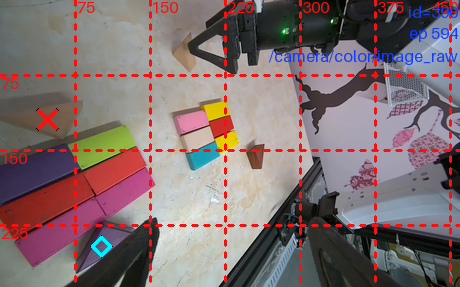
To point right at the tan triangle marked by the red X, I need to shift 0.18 m left and 0.03 m up.
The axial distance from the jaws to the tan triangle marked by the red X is 0.08 m.
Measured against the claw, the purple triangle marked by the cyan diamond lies left.
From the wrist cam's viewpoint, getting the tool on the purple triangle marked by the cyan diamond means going down.
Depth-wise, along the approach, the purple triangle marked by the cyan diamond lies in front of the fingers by 0.04 m.
